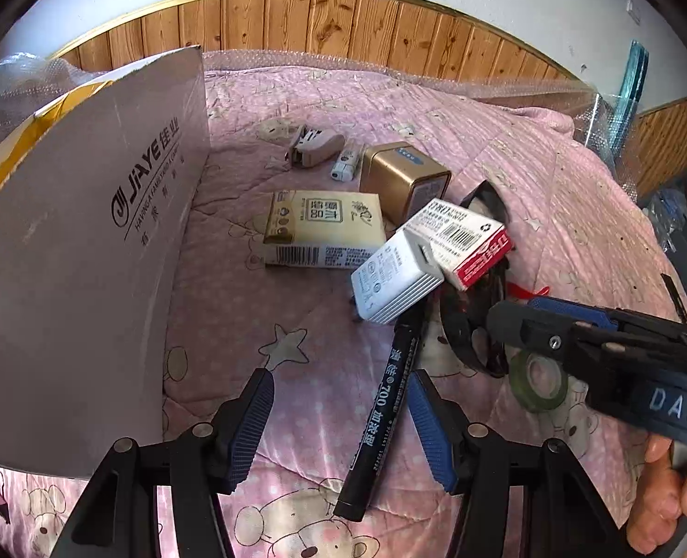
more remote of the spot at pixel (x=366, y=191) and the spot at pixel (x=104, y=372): the spot at pixel (x=366, y=191)
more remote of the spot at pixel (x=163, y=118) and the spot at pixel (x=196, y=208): the spot at pixel (x=196, y=208)
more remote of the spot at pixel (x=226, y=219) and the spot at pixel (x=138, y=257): the spot at pixel (x=226, y=219)
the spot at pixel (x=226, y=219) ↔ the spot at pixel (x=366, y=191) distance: 112 mm
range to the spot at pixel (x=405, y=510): 101 mm
